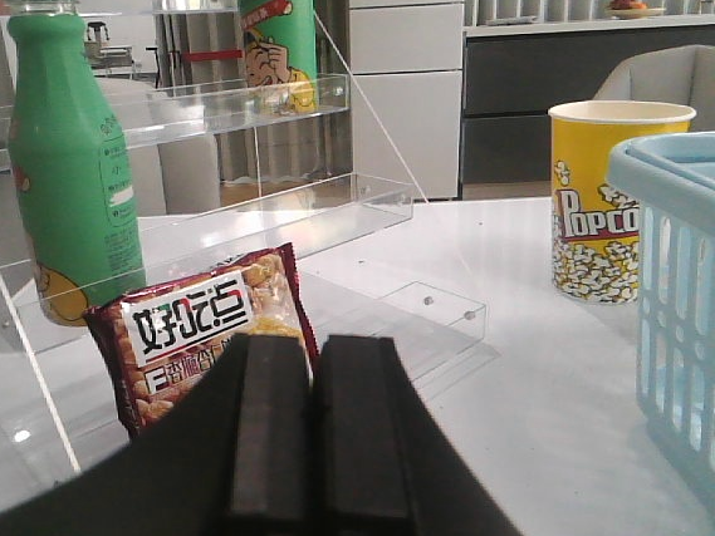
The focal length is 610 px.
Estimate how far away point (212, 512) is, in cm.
6.6
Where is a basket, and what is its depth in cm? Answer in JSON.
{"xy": [666, 170], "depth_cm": 32.4}
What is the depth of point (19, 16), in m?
0.333
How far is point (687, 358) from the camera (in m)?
0.344
